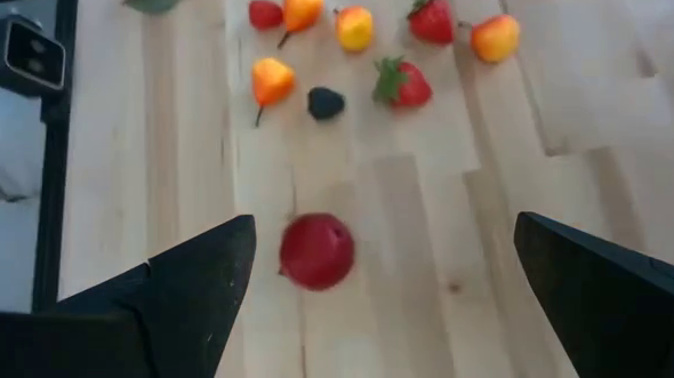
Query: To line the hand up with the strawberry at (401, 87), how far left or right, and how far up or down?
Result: right 1.6 cm, up 2.0 cm
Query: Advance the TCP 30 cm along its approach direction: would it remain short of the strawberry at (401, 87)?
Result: no
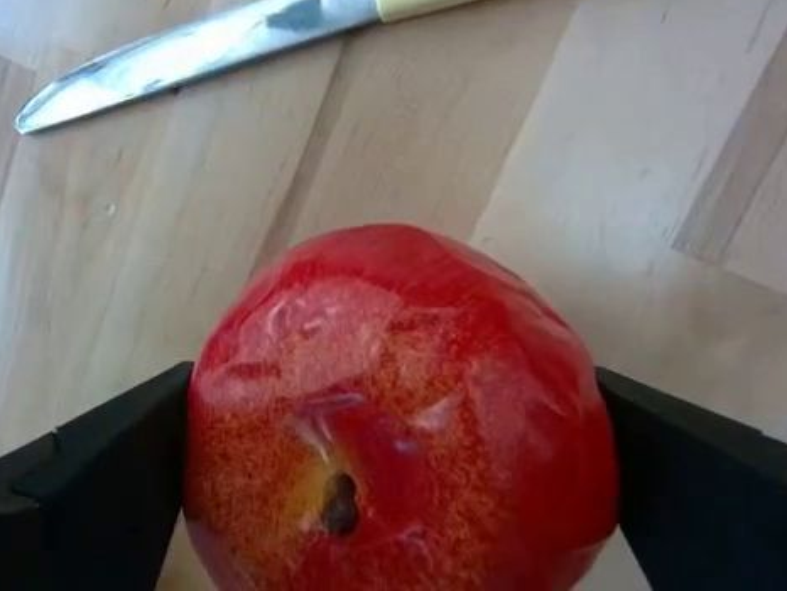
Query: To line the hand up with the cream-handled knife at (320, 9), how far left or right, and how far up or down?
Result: left 1.6 cm, up 7.5 cm
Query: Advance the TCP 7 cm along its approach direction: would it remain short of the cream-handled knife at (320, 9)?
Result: no
